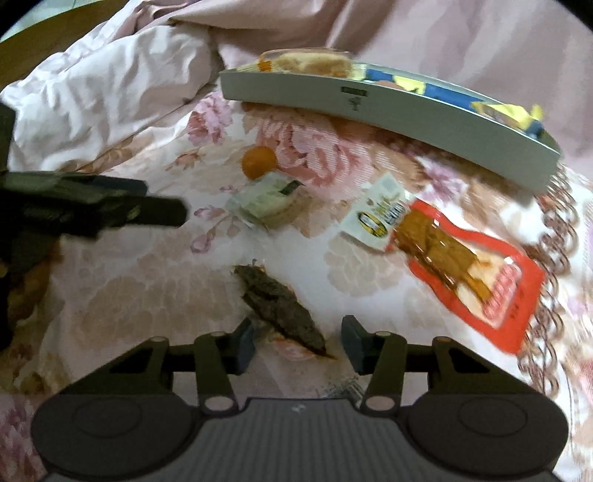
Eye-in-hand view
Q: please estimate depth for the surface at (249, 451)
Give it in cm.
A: About 4 centimeters from the camera.
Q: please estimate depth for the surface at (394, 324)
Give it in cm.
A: About 16 centimeters from the camera.
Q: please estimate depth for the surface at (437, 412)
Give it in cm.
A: About 5 centimeters from the camera.
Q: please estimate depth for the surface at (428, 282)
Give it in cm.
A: About 17 centimeters from the camera.
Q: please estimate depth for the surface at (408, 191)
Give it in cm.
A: About 22 centimeters from the camera.
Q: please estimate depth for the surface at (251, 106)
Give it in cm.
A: About 29 centimeters from the camera.
